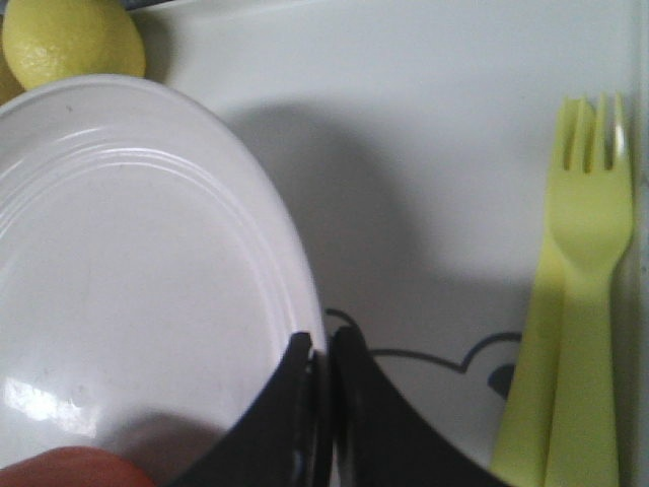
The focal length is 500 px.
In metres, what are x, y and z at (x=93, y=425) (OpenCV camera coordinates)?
(-0.072, 0.061, 0.160)

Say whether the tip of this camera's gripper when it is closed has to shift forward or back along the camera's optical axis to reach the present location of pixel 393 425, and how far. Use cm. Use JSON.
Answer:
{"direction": "back", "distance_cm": 4.2}

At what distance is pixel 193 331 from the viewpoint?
0.15 m

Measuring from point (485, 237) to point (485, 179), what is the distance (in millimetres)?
22

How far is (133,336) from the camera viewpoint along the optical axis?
16.0 cm

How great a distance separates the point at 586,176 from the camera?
161mm

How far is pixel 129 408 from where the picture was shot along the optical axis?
155mm

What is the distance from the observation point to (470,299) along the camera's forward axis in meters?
0.17

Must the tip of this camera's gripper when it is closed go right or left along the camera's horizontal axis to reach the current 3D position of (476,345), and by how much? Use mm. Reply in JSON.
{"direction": "right", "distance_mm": 50}

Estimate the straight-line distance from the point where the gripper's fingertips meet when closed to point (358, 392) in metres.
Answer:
0.03

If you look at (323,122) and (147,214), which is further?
(323,122)

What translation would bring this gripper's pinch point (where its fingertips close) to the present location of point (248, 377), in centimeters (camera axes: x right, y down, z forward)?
(-2.3, 0.9, 2.3)

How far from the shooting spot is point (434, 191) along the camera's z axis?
192mm

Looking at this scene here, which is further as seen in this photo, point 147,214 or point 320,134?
point 320,134

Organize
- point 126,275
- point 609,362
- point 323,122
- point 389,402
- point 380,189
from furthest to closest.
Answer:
point 323,122
point 380,189
point 126,275
point 609,362
point 389,402

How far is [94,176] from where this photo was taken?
0.18m

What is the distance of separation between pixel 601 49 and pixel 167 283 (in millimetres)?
168

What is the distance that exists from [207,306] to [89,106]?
7.7cm

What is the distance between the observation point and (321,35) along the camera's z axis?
23.7cm

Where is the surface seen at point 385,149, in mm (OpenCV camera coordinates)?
(27, -34, 206)

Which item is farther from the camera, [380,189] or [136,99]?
[380,189]

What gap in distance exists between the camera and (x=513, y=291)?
6.68 inches

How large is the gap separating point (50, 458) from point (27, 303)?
0.06 metres

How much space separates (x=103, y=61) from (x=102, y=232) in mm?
116

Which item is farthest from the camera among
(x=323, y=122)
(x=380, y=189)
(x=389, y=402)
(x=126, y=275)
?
(x=323, y=122)

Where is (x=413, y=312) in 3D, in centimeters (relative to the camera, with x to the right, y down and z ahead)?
(3.4, 3.0, 18.3)

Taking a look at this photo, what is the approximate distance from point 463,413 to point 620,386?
0.155 ft
